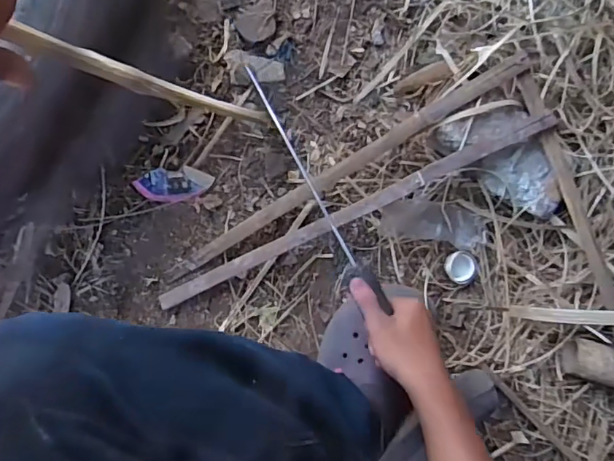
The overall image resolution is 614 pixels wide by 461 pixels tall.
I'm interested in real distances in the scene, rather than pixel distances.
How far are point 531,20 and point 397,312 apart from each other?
0.361 metres

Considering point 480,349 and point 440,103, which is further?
point 480,349

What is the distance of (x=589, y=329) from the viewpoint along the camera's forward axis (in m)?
0.602

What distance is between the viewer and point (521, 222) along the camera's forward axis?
2.139ft

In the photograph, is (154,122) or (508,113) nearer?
(508,113)

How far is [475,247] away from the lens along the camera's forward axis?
651 mm

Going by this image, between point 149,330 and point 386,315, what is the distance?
24.7 cm

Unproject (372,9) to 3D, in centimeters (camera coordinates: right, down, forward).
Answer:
(8.3, -28.3, 66.4)

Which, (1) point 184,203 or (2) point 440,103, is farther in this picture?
(1) point 184,203

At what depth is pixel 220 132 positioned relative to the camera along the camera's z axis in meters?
0.653

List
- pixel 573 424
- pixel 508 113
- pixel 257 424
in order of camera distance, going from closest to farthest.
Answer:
pixel 257 424, pixel 508 113, pixel 573 424

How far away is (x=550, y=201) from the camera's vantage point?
1.965 feet

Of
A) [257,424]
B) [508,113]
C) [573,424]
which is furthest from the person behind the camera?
[573,424]

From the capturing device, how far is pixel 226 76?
0.654 meters

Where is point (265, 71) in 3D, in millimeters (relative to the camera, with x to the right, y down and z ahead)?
(-53, -201, 653)

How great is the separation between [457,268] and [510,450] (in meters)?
0.239

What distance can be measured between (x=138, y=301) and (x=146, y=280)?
2.9 centimetres

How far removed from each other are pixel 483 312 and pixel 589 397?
0.163m

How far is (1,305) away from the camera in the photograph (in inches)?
26.00

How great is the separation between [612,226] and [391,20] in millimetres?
368

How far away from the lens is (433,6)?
0.647 metres

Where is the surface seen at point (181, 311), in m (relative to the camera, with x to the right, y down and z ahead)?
(-0.160, 0.104, 0.662)

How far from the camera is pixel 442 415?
0.468 metres
